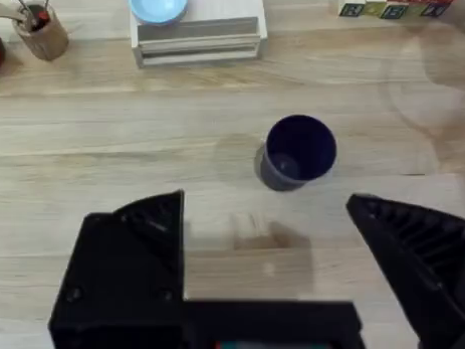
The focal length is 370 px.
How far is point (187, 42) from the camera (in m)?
0.51
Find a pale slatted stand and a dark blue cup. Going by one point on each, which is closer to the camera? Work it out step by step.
Pale slatted stand: pixel (220, 33), depth ≈ 51.6 cm
Dark blue cup: pixel (300, 147), depth ≈ 46.1 cm
Comparison: 46.1 < 51.6
Closer to the camera: dark blue cup
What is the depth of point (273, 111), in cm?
52.0
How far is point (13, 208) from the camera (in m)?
0.49
